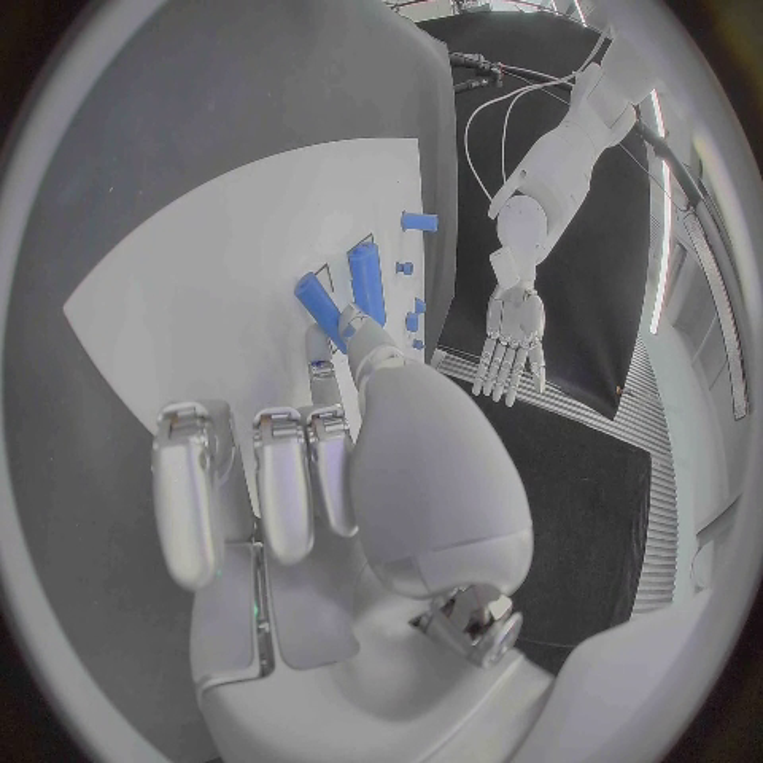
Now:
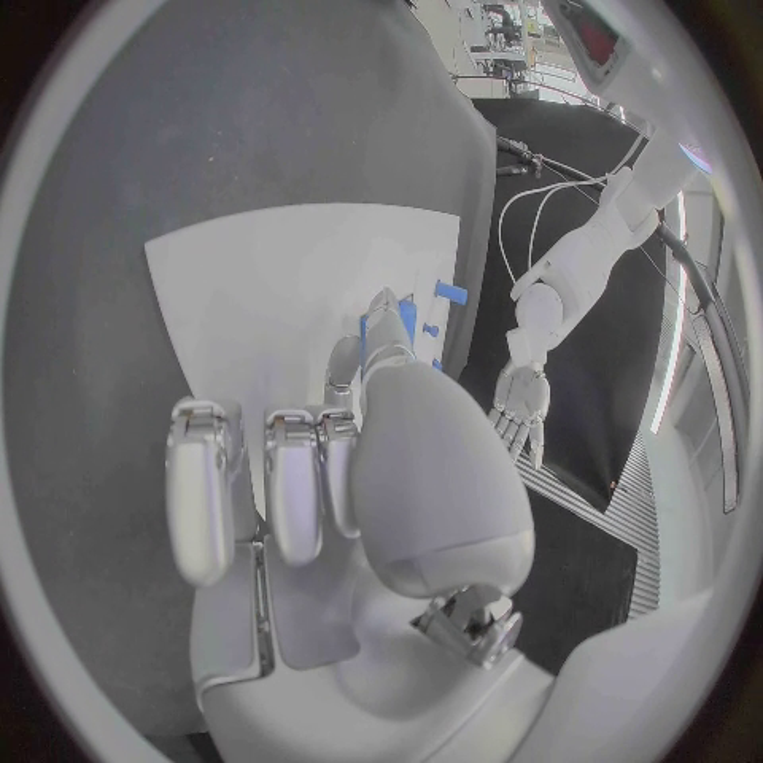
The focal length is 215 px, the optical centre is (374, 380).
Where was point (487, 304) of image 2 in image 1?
[465, 228]
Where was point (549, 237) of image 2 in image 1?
[521, 145]
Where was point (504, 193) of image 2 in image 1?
[466, 108]
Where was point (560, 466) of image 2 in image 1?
[564, 379]
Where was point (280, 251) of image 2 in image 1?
[197, 242]
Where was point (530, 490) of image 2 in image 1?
[536, 407]
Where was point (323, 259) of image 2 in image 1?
[252, 230]
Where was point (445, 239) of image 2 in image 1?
[405, 166]
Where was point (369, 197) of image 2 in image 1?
[297, 142]
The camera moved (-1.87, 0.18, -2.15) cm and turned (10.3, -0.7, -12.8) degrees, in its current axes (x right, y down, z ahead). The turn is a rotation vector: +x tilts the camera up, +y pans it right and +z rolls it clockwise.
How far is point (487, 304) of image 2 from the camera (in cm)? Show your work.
In image 1: (465, 228)
Lens distortion: too large to triangulate
Estimated depth ~ 75.9 cm
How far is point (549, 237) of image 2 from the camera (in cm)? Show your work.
In image 1: (521, 145)
Lens distortion: too large to triangulate
Estimated depth ~ 55.5 cm
